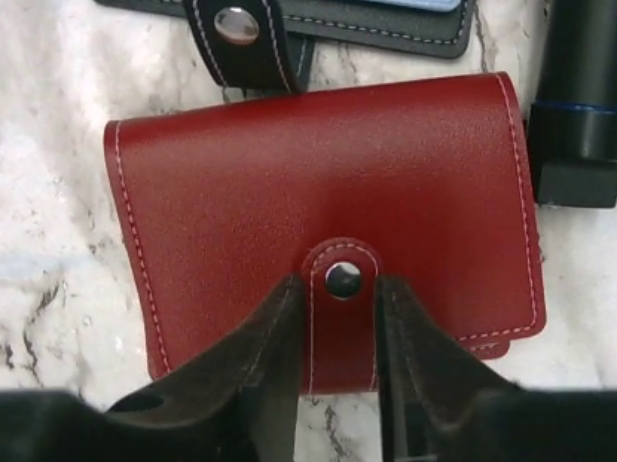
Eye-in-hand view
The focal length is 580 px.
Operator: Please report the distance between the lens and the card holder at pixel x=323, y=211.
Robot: It's about 146 millimetres away.
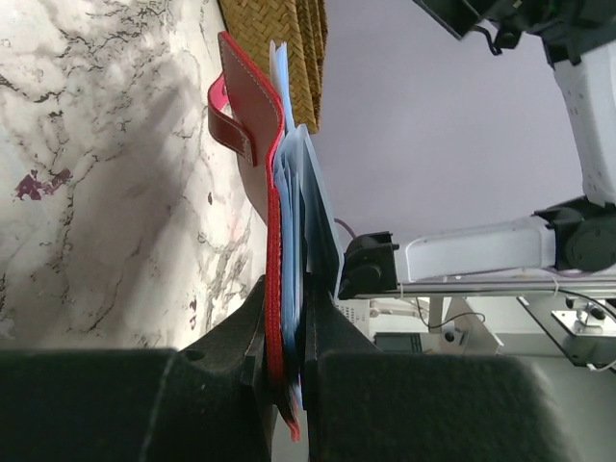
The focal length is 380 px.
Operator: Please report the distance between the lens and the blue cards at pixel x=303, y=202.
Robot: It's about 124 millimetres away.
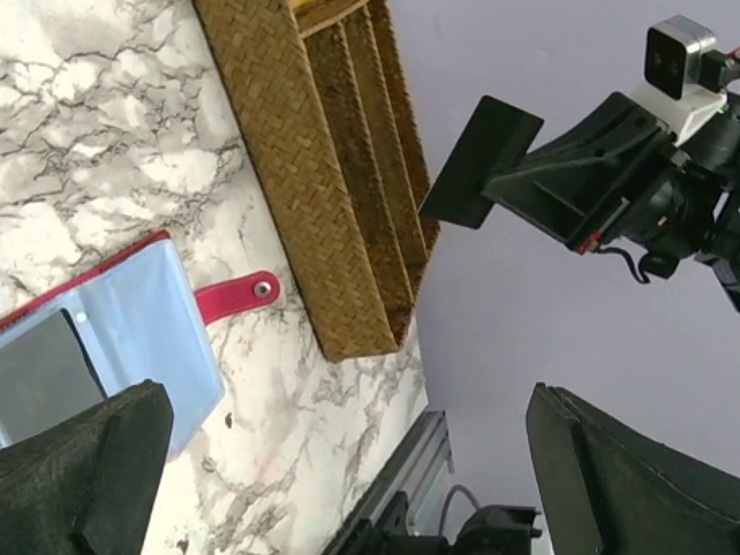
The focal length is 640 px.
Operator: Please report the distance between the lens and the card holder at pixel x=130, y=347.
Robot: It's about 291 millimetres away.
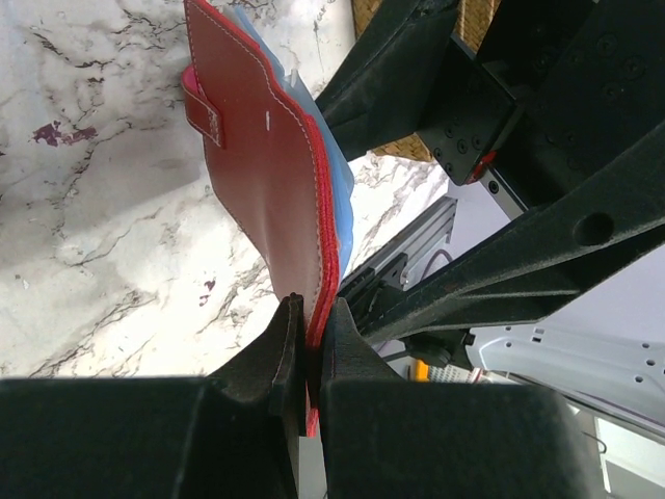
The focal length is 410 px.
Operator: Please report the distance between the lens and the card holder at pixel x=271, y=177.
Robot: It's about 140 millimetres away.
